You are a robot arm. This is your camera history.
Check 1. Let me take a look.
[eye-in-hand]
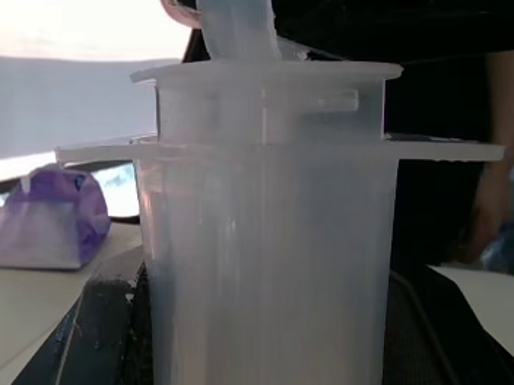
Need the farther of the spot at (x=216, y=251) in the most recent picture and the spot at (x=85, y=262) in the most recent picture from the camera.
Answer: the spot at (x=85, y=262) in the most recent picture
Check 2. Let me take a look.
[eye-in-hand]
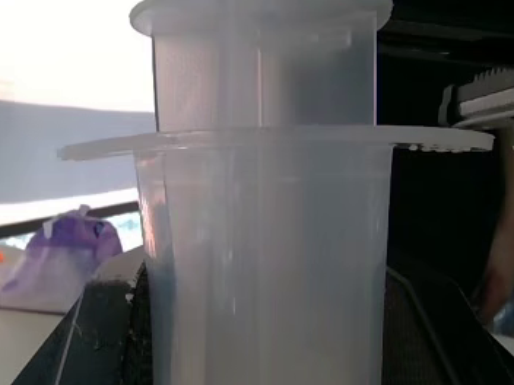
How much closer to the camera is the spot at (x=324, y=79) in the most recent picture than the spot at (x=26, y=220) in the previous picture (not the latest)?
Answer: 44.7 centimetres
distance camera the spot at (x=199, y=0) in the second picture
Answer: 7.3 centimetres
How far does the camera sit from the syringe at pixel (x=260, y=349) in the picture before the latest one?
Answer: 7.7 centimetres
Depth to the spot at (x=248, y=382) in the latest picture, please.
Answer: 7.7 centimetres
